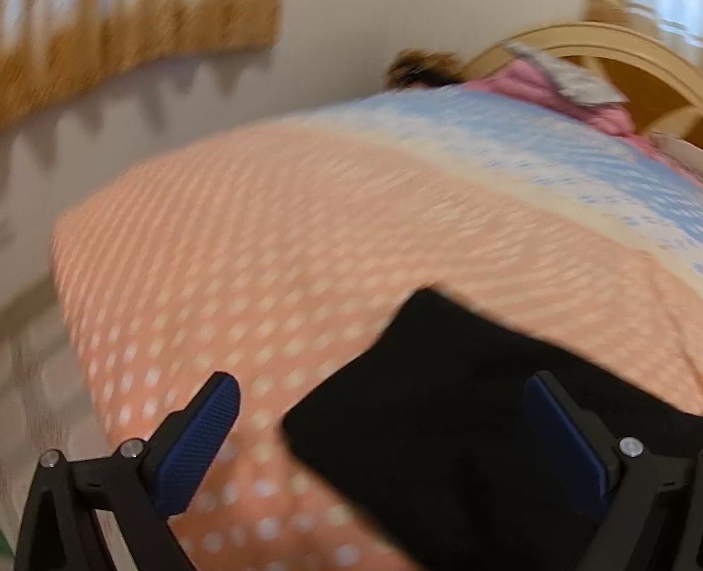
(1) Is the point at (357,403) farther from the camera than the point at (332,539)? (yes/no)
Solution: yes
(2) dist the point at (189,454) to the point at (357,403)? A rough figure will do.
Solution: 10 cm
(3) Which is nearest the camera out of the point at (128,114) and the point at (189,454)?
Solution: the point at (189,454)
(4) What is the distance between the camera and the point at (483,92)? A rough figure will do.
Solution: 102 cm
(5) please estimate depth for the point at (346,506)
A rough figure will do.
Solution: 13 cm
